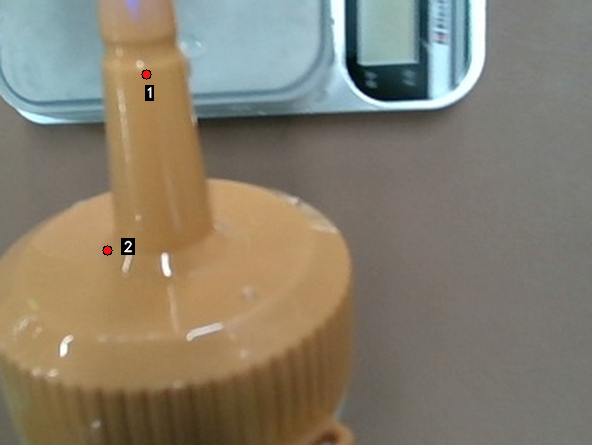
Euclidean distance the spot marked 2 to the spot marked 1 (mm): 26
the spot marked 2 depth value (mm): 88
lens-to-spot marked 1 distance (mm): 76
